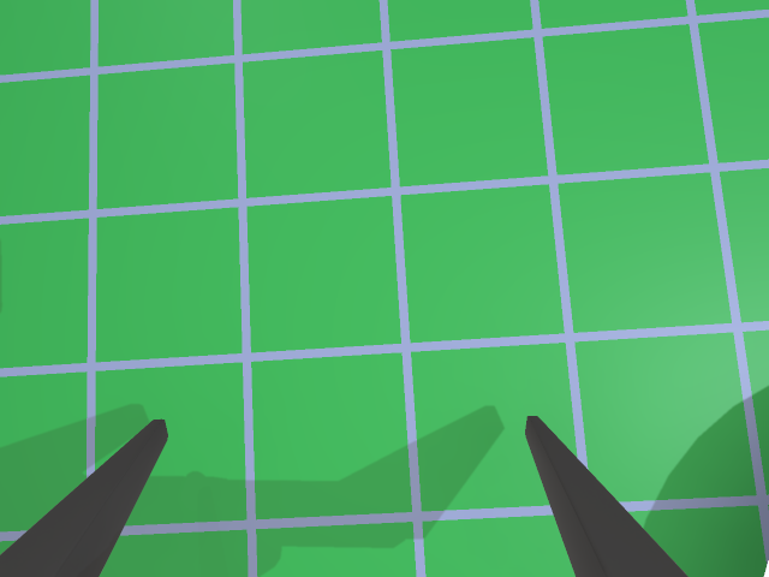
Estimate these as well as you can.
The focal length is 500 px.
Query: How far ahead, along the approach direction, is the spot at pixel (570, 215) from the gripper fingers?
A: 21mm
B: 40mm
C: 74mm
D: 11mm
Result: B
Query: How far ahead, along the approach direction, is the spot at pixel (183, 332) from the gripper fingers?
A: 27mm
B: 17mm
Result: A
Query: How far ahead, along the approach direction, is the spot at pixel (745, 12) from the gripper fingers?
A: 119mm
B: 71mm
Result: B
